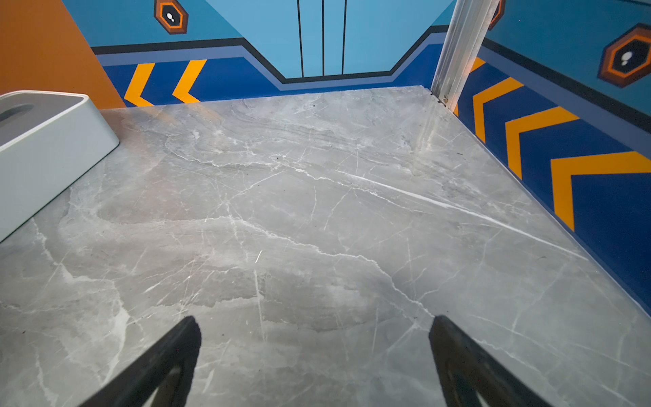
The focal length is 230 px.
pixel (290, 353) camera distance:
154 mm
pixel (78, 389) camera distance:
143 mm
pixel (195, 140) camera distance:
319 mm
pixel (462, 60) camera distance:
391 mm
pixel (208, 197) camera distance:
248 mm
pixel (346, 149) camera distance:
299 mm
